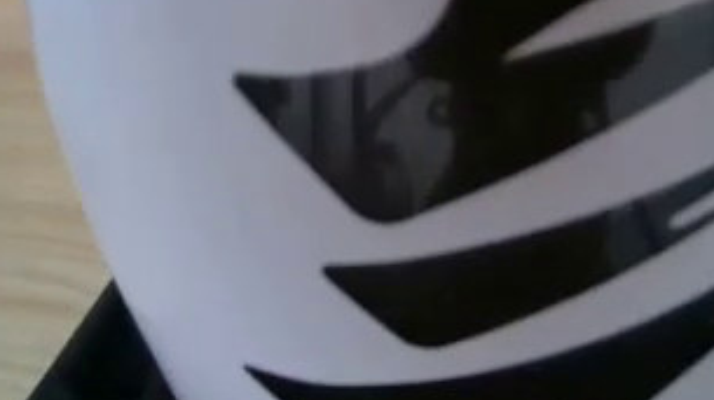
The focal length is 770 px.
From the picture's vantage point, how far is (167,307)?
0.067 metres

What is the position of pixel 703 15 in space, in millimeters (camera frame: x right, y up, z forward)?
(21, 11, 46)

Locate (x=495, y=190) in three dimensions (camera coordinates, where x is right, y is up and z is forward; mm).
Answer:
(9, 1, 51)

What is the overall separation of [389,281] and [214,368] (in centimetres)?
2.2

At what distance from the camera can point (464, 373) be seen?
0.059m

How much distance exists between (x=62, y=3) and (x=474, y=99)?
0.030 m

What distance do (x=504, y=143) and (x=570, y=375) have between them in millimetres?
21

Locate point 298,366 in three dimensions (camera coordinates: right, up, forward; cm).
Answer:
(-0.5, -1.3, 6.3)

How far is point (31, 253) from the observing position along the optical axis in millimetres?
262

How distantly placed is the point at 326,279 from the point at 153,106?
17mm

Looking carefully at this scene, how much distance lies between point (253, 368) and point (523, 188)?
0.029 meters

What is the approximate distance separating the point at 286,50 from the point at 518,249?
21 millimetres

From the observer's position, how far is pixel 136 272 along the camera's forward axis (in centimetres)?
6.7

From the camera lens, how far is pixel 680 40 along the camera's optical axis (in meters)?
0.046

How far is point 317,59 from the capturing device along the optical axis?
4.8 centimetres

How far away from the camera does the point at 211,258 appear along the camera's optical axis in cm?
6.0

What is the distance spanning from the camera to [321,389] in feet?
0.208

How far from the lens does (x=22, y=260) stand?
25.9 centimetres
